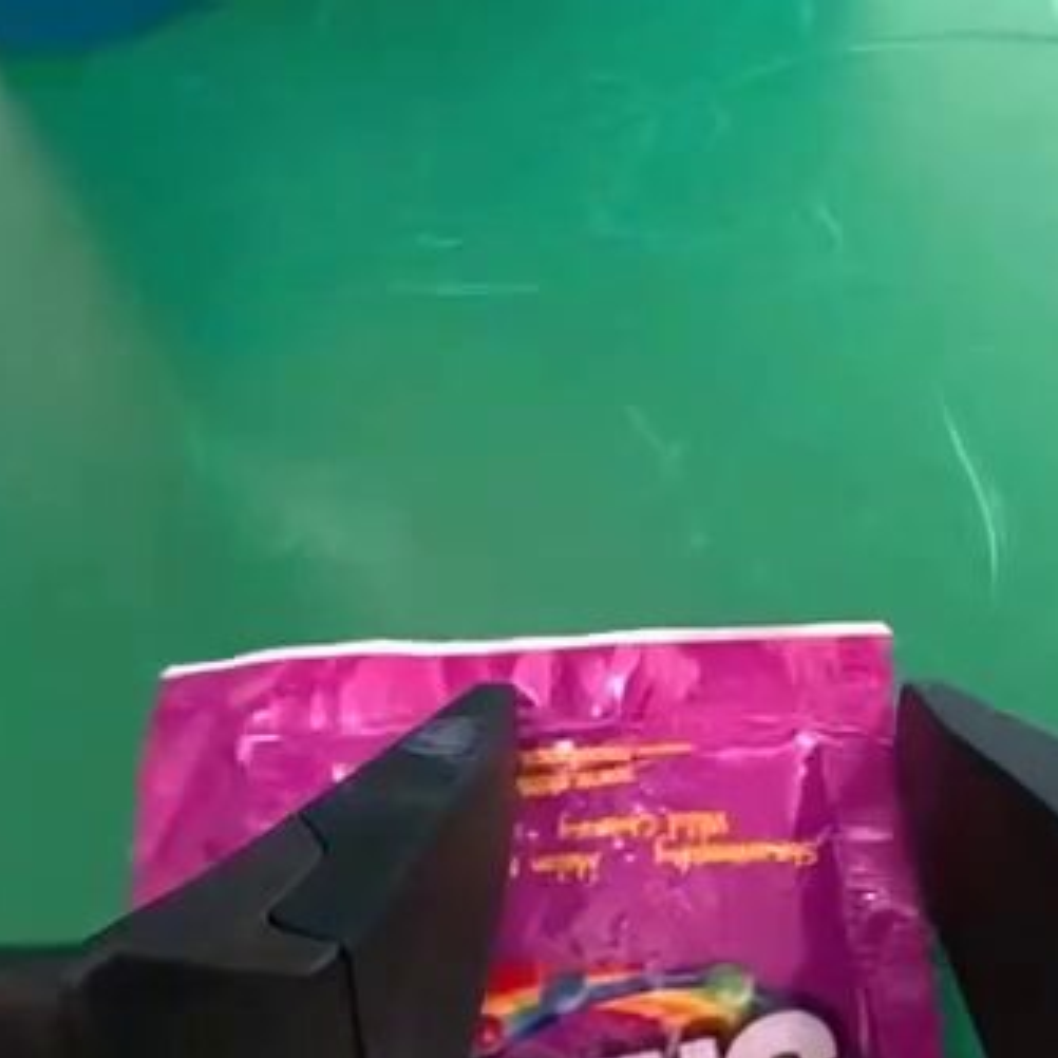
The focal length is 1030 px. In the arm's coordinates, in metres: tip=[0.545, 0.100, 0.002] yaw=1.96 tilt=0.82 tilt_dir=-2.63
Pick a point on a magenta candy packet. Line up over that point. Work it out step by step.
Magenta candy packet: pixel (688, 698)
Where the gripper would land: (731, 741)
Error right in the picture ≈ -0.004 m
Error up in the picture ≈ 0.004 m
Picture right, in the arm's axes = (cos(yaw), sin(yaw)) = (cos(1.96), sin(1.96)) = (-0.379, 0.925)
Picture up, in the arm's axes = (-sin(yaw), cos(yaw)) = (-0.925, -0.379)
Move = error right × picture right + error up × picture up = -0.004 × (-0.379, 0.925) + 0.004 × (-0.925, -0.379) = (-0.002, -0.005) m
Target = tip + move = (0.545, 0.100) + (-0.002, -0.005) = (0.543, 0.095) m
Distance to move = √((-0.002)² + (-0.005)²) = 0.005 m
Already lined up (within 0.02 m)? 0.005 < 0.02, so yes
